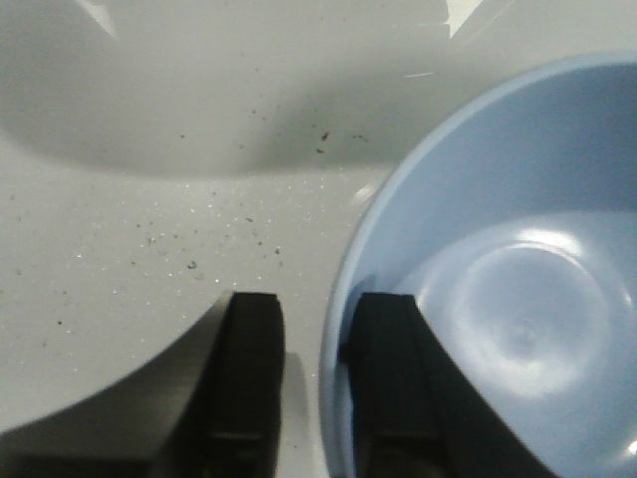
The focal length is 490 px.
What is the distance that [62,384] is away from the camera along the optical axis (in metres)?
0.145

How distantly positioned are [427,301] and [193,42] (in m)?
0.110

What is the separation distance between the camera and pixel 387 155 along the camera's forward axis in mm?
158

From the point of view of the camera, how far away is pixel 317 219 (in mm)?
154

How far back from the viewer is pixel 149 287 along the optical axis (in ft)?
0.489

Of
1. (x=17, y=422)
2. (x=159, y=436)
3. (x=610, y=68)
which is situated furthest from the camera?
(x=17, y=422)

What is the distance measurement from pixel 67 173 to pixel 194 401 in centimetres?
10.6

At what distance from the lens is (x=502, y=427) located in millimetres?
74

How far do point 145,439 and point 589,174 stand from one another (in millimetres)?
131

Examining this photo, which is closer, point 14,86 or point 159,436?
point 159,436

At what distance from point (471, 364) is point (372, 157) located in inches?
2.79

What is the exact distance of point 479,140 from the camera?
119 millimetres

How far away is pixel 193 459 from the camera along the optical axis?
0.227 feet

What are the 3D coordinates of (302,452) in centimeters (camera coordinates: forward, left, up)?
(14.8, 0.5, -7.1)

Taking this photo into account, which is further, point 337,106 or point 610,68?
point 337,106

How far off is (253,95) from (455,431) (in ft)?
0.385

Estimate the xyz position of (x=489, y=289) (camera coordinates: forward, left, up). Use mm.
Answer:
(152, -53, -23)

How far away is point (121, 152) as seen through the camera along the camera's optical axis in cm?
15.2

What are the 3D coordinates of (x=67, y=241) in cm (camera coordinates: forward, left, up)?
(14.9, 7.6, -0.8)

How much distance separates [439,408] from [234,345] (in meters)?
0.038

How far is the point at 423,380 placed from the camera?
0.275 feet

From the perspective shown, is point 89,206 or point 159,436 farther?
point 89,206

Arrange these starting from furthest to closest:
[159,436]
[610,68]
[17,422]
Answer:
[17,422]
[610,68]
[159,436]
